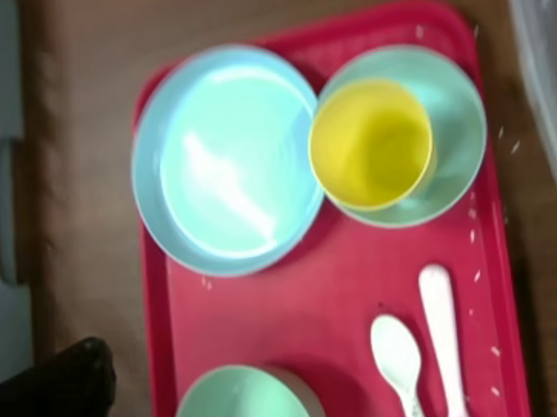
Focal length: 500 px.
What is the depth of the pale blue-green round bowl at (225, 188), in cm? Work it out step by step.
Actual span ≈ 18.8 cm
Edge pixels: (218, 48), (233, 275)
Apparent span = √((233 - 218)² + (275 - 48)²) = 227 px
Distance = focal length · actual span / apparent span = 500 · 18.8 / 227 = 41.4 cm
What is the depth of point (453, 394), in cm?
34.9
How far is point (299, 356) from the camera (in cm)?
39.3
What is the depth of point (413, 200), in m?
0.339
